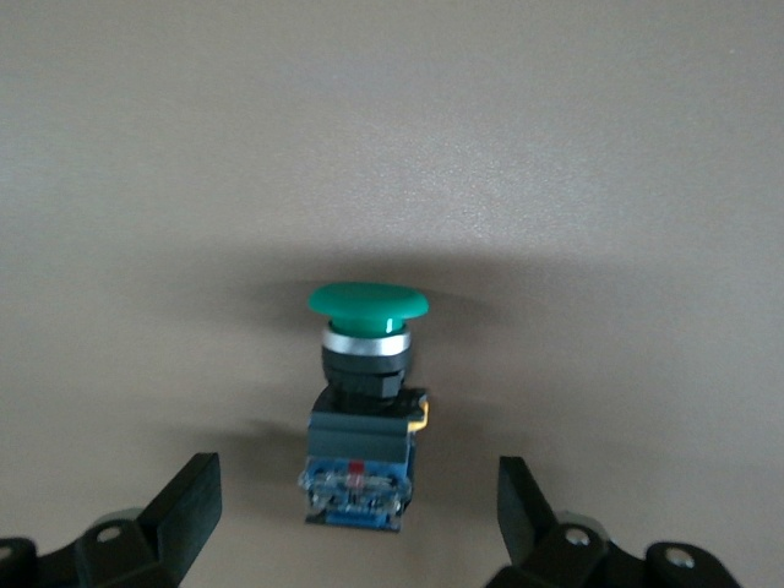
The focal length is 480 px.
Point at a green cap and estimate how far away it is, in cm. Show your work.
Position in the image: (363, 309)
Endpoints: (311, 309), (428, 309)
Size in the image = 428 - 311 = 117 px
Real size ~ 3.8 cm
Depth = focal length * real size / size in the image = 480 * 3.8 / 117 = 15.6 cm
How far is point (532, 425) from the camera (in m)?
0.174
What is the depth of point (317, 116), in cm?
16.9
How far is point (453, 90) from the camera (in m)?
0.164
